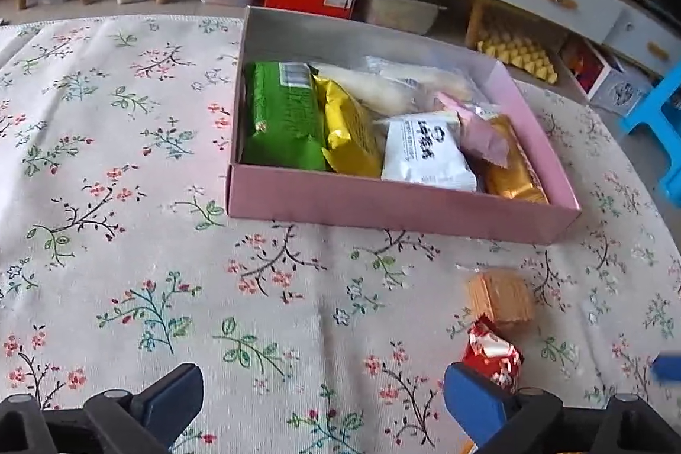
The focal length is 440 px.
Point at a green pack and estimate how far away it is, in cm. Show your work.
Location: (285, 130)
Endpoints: (249, 113), (321, 117)
Apparent size = √((321 - 249)² + (117 - 113)²) = 72 px
True size ≈ 4.4 cm
Depth = focal length × true size / apparent size = 440 × 4.4 / 72 = 26.9 cm
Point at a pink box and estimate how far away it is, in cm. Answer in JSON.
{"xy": [289, 36], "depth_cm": 34.6}
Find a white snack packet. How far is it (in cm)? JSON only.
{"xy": [423, 151], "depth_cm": 26.8}
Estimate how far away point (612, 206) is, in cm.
36.9
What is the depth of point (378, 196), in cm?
25.3
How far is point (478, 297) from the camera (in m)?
0.26
